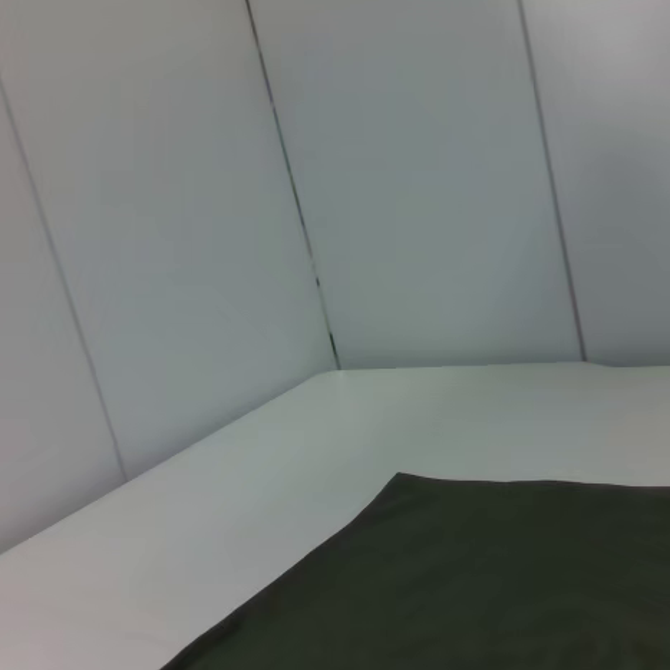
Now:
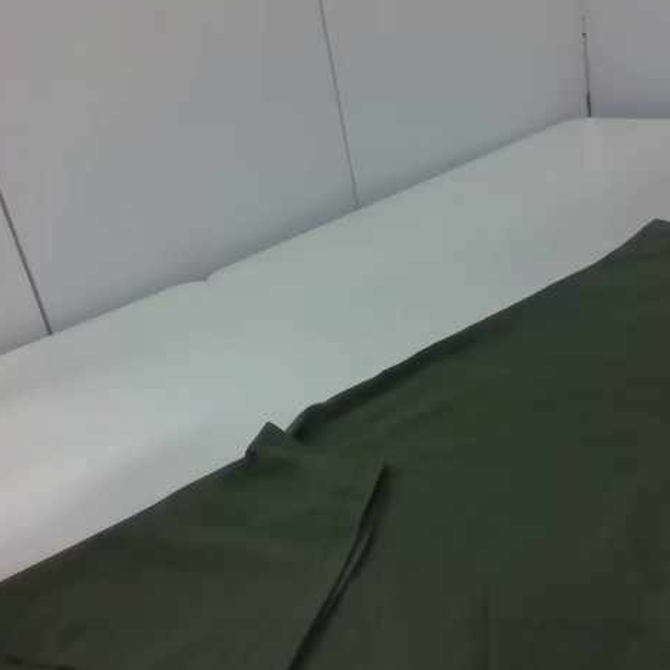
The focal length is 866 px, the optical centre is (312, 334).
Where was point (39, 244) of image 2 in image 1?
out of view
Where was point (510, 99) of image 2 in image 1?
[264, 358]
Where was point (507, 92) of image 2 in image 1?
[260, 352]
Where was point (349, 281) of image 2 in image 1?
[109, 567]
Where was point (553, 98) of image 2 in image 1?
[303, 353]
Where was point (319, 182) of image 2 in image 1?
[78, 458]
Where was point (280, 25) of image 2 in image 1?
[26, 311]
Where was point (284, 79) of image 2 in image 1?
[34, 361]
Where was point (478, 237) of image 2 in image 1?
[240, 503]
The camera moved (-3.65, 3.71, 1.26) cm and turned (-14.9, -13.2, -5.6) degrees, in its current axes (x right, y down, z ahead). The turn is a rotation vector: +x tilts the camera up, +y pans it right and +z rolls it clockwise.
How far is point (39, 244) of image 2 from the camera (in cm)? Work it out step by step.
Same point in image 1: out of view, so can't triangulate
Depth ~ 82.3 cm
